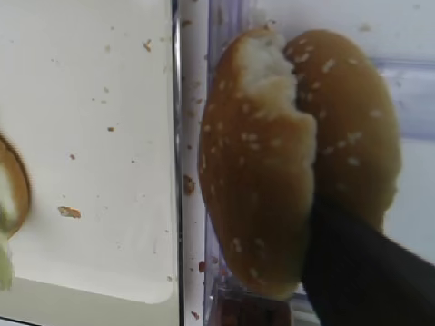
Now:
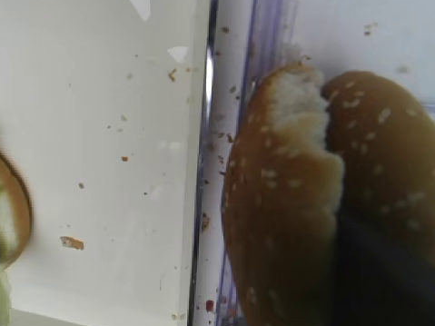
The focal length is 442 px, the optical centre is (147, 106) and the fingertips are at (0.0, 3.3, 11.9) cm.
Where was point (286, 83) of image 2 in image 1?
[252, 48]
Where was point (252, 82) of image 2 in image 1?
[222, 48]
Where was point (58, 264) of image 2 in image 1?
[57, 234]
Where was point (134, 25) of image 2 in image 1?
out of view
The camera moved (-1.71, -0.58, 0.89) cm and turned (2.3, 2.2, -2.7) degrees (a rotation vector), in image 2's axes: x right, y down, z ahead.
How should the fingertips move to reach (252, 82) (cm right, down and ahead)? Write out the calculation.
In image 1: (222, 48)
Lens distortion: small
Without the rotation = (222, 48) rotated by (-2.3, -2.2, 2.7) degrees = (207, 69)
Parallax in x = 207 - 252 = -45 px
Pixels from centre = 207 - 147 = 60 px
Depth = (focal length × move right - pixels from centre × move ahead) / parallax = (442 × (-1.71) - 60 × 0.89) / (-45) = (-755.82 - 53.4) / (-45) = -809.22 / (-45) = 18.0 cm
Right of the camera = (x - centre x) × depth / focal length = (252 - 147) × 18.0 / 442 = 4.3 cm
Down from the camera = (y - centre y) × depth / focal length = (82 - 106) × 18.0 / 442 = -1.0 cm
Offset = (right, down, depth) - fingertips = (4.3, -1.0, 18.0) - (0.0, 3.3, 11.9) = (4.3, -4.3, 6.1) cm
If I closed now, would that point be between the fingertips? no
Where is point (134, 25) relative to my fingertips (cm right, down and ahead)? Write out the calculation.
In image 1: out of view, so can't triangulate
Depth by eye ≈ 18.4 cm
Right of the camera = (x - centre x) × depth / focal length = (134 - 147) × 18.4 / 442 = -0.5 cm
Down from the camera = (y - centre y) × depth / focal length = (25 - 106) × 18.4 / 442 = -3.4 cm
Offset = (right, down, depth) - fingertips = (-0.5, -3.4, 18.4) - (0.0, 3.3, 11.9) = (-0.5, -6.7, 6.5) cm
If I closed now, would that point be between the fingertips? no
